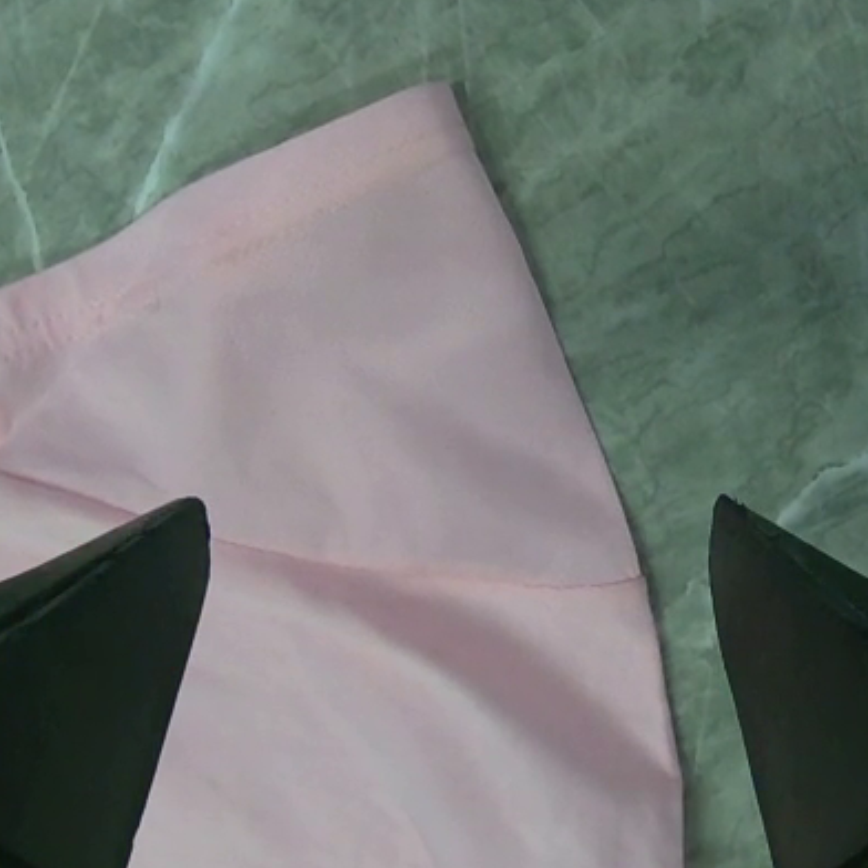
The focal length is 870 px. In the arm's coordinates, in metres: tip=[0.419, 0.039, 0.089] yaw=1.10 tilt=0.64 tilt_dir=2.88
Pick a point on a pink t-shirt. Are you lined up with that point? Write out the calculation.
Pink t-shirt: at (419, 751)
Spot straight below the gripper: (514, 413)
Error right in the picture: about -0.027 m
Error up in the picture: about -0.103 m
Picture right, in the arm's axes = (cos(yaw), sin(yaw)) = (cos(1.10), sin(1.10)) = (0.454, 0.891)
Picture up, in the arm's axes = (-sin(yaw), cos(yaw)) = (-0.891, 0.454)
Move = error right * picture right + error up * picture up = -0.027 * (0.454, 0.891) + (-0.103) * (-0.891, 0.454) = (0.080, -0.071) m
Goal = tip + move = (0.419, 0.039) + (0.080, -0.071) = (0.499, -0.032) m
Distance to move = sqrt(0.080^2 + (-0.071)^2) = 0.107 m
Lined up (within 0.02 m)? 0.107 >= 0.02, so no
